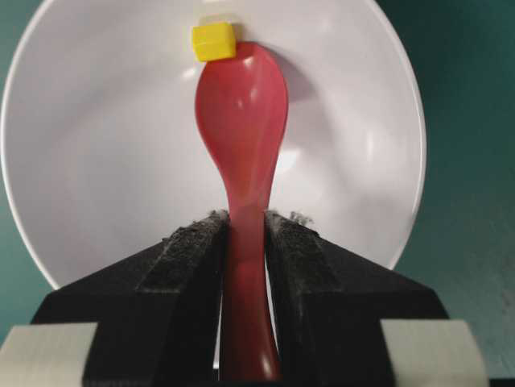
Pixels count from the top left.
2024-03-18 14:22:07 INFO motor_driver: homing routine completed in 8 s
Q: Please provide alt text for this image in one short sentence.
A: A black gripper is positioned at a red spoon over a white dish containing a small yellow block.
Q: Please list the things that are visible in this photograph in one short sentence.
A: A red spoon, a small yellow block, a round white dish, black gripper fingers and a dark teal surface are visible.
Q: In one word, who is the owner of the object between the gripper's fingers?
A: Unknown
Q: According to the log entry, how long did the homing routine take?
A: 8 s
Q: How wide does the yellow hexagonal prism block at <213, 42> measure? Tell me briefly.
A: Somewhere near 0.7 inches.
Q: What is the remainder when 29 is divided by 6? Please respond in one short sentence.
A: The remainder is 5.
Q: What is the depth value of the yellow hexagonal prism block at <213, 42>? Answer in a sentence.
A: Its depth is about 7.5 inches.
